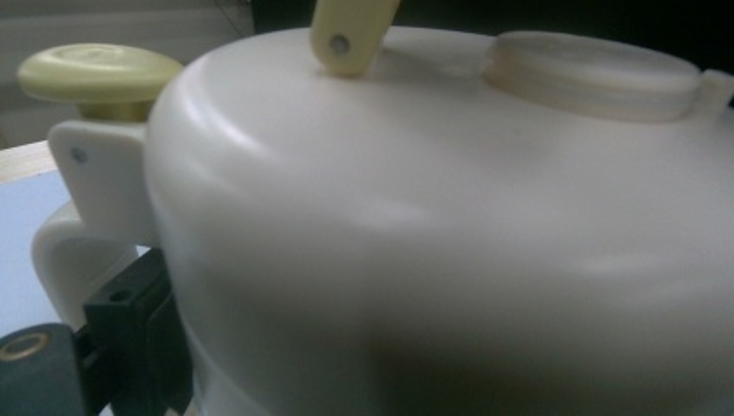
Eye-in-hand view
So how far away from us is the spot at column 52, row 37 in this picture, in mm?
roughly 1025 mm
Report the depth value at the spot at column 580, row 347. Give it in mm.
roughly 42 mm
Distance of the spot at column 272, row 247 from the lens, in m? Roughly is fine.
roughly 0.05 m
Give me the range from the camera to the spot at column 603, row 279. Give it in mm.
roughly 42 mm
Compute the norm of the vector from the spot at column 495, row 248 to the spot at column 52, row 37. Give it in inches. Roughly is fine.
roughly 55 in
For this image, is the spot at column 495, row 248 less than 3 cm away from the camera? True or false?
false
